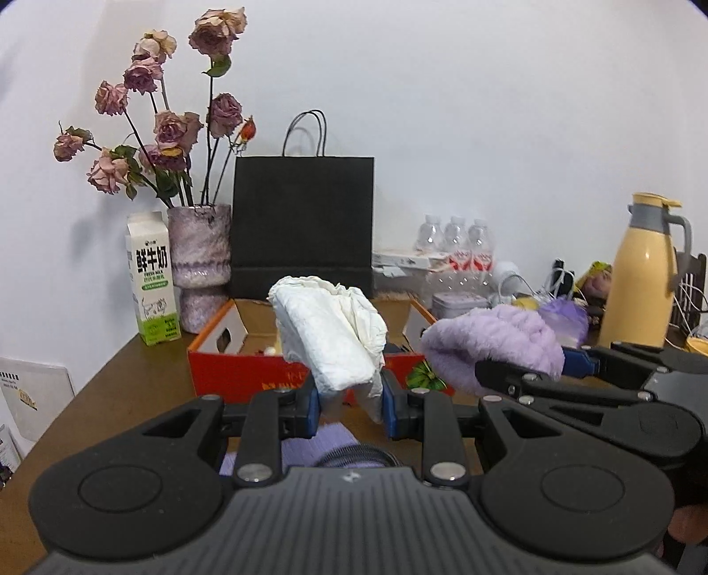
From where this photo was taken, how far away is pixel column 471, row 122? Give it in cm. Roughly 66.7 cm from the viewpoint.
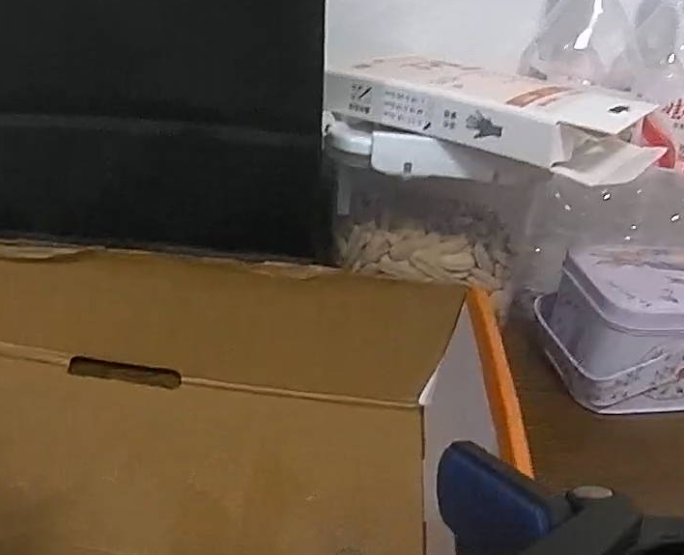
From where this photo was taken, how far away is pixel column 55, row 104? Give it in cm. Roughly 31.1 cm from the viewpoint.
